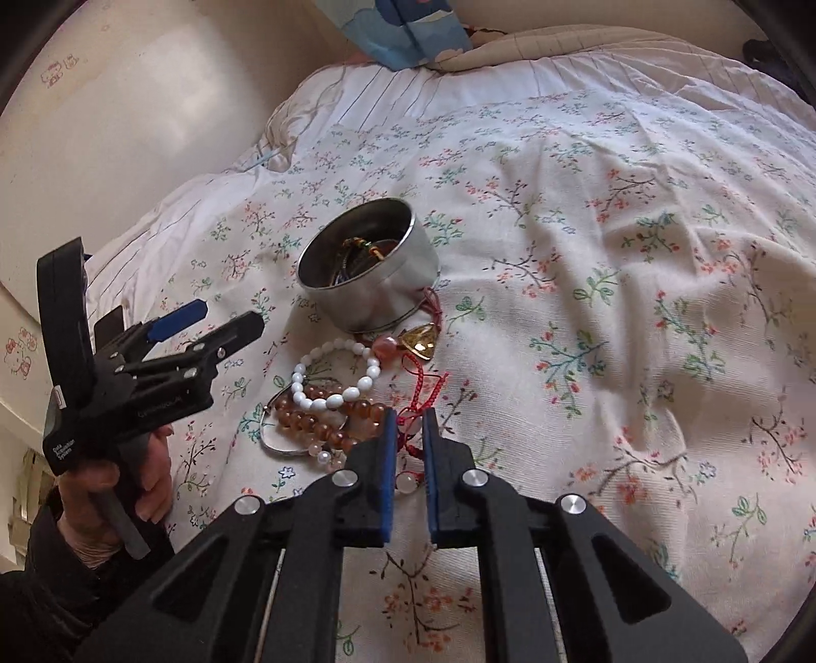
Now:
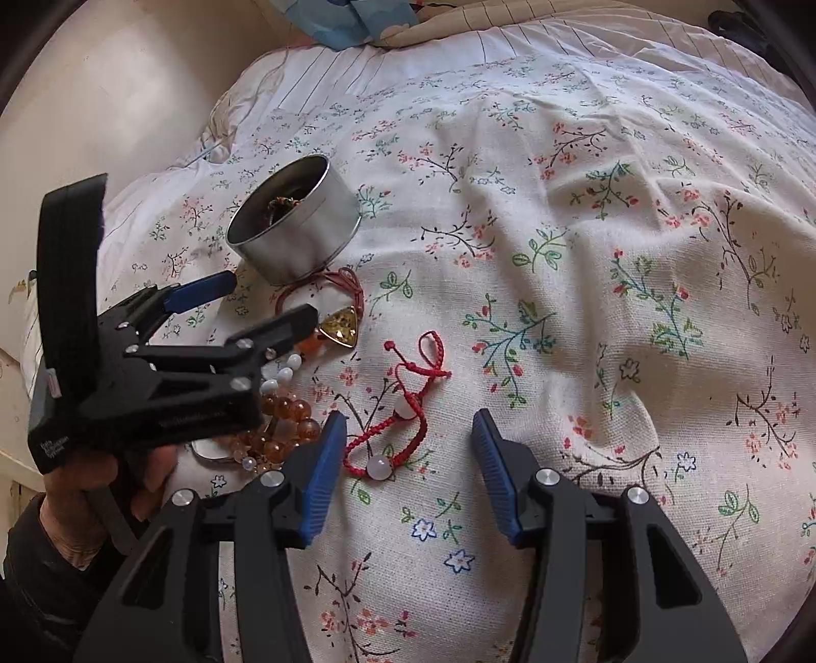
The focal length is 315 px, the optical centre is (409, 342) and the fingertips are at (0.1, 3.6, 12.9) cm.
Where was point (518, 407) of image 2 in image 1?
[574, 417]
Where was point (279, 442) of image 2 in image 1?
[356, 439]
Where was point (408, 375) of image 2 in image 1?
[482, 386]
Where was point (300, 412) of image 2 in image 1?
[380, 414]
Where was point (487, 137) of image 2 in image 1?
[550, 177]
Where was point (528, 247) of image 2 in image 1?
[586, 283]
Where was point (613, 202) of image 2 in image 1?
[658, 247]
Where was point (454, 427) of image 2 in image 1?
[520, 429]
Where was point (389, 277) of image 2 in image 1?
[464, 301]
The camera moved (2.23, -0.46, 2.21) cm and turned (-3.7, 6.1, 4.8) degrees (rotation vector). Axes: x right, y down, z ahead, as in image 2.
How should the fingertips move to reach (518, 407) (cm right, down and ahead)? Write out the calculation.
In image 1: (574, 417)
Lens distortion: too large to triangulate
Estimated depth ≈ 12.0 cm
Right of the camera ≈ 4.4 cm
Down from the camera ≈ 2.6 cm
Offset = (right, down, depth) − fingertips = (4.4, 2.6, 12.0) − (0.1, 3.6, 12.9) = (4.3, -1.0, -0.9) cm
Between the fingers? maybe
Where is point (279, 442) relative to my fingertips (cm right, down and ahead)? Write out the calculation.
In image 1: (356, 439)
Lens distortion: too large to triangulate
Estimated depth ≈ 14.2 cm
Right of the camera ≈ -6.5 cm
Down from the camera ≈ 5.0 cm
Offset = (right, down, depth) − fingertips = (-6.5, 5.0, 14.2) − (0.1, 3.6, 12.9) = (-6.6, 1.4, 1.3) cm
Between the fingers? no
